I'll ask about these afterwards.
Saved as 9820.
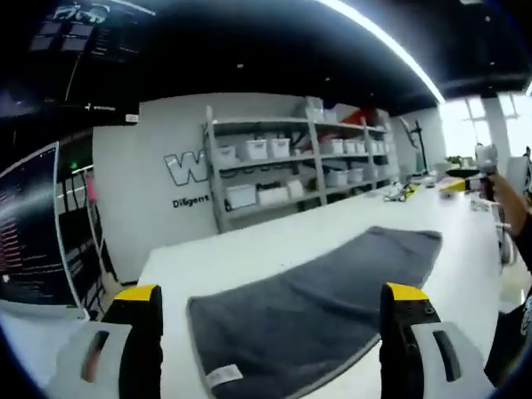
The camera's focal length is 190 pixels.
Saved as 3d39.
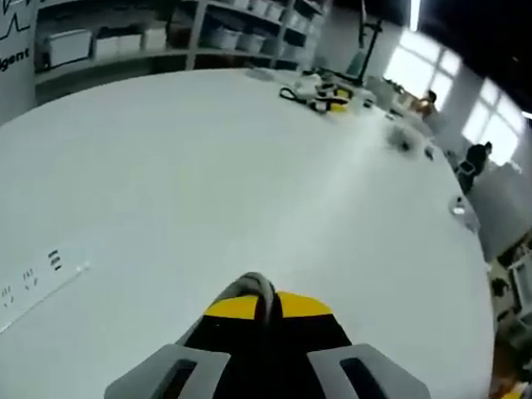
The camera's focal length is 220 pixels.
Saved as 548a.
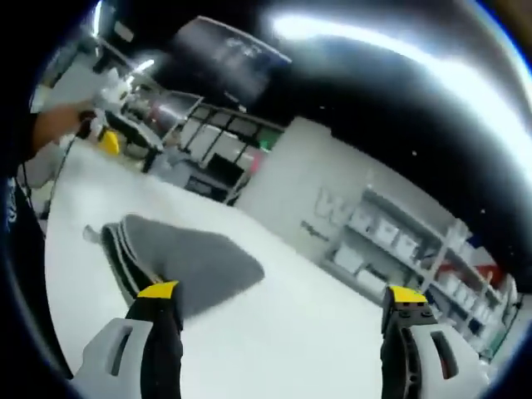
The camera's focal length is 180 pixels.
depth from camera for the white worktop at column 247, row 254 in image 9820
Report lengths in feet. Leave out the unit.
2.2
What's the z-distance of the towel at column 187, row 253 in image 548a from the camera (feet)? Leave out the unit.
0.9
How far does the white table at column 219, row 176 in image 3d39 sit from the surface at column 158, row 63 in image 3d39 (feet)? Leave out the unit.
8.3
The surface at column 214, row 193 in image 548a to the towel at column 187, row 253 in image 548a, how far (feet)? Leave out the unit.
8.3
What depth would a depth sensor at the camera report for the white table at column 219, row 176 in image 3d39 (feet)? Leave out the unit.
1.0
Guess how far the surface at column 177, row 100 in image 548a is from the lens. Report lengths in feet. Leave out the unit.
1.9
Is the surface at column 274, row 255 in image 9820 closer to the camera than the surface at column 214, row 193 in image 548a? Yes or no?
Yes.
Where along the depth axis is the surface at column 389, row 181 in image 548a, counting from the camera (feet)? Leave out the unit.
8.4
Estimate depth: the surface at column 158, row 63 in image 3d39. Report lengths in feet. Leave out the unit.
6.4
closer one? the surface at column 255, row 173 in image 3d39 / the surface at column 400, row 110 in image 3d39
surface at column 255, row 173 in image 3d39
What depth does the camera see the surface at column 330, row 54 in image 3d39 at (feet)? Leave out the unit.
13.6
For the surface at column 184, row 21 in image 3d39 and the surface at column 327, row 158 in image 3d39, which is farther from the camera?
surface at column 184, row 21 in image 3d39
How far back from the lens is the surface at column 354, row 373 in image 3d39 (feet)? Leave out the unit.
0.2
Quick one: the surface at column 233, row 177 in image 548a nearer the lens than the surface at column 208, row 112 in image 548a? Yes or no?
Yes.
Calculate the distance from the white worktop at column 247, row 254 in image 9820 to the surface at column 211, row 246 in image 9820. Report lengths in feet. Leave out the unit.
0.9
